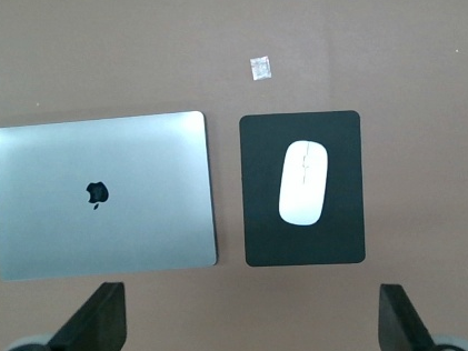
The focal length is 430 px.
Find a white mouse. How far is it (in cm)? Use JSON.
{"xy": [302, 190], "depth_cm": 56.6}
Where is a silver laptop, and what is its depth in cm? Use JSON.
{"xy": [100, 196], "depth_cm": 58.0}
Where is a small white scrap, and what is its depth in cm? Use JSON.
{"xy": [260, 64], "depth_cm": 58.5}
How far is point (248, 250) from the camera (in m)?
0.588
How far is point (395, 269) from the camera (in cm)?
58.3
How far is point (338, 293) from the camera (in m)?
0.585
